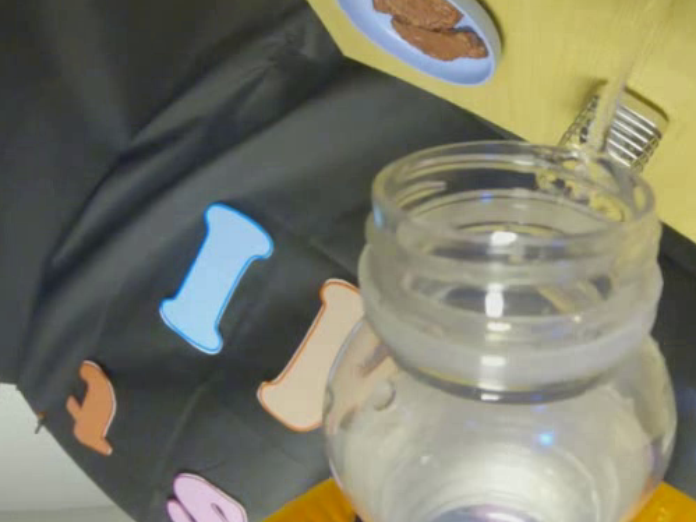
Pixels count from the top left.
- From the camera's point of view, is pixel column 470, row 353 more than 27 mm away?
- yes
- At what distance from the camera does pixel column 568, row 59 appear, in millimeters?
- 363 mm
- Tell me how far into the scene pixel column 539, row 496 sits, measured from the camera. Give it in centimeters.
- 6.7 cm
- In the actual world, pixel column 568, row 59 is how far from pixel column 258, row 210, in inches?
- 24.2 in
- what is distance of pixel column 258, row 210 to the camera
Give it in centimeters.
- 84.3 cm
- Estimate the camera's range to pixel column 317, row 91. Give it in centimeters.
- 80.7 cm
